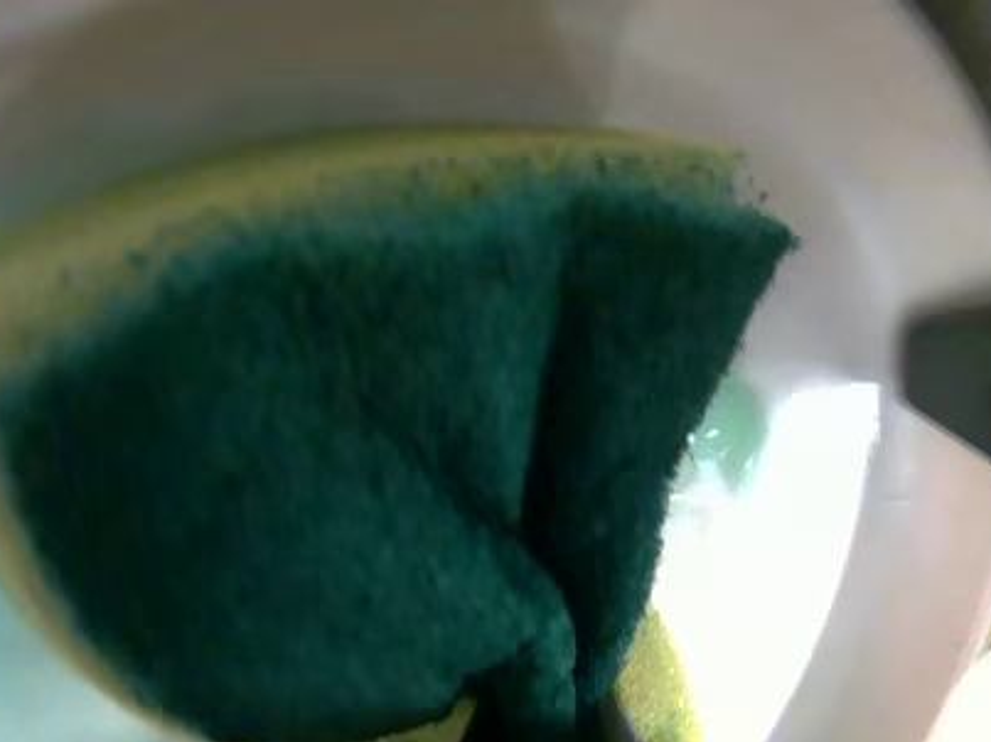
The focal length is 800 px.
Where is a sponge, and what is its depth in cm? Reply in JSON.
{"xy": [318, 379], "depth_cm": 8.4}
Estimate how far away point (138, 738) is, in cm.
9.8
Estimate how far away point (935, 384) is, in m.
0.123
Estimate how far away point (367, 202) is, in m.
0.081
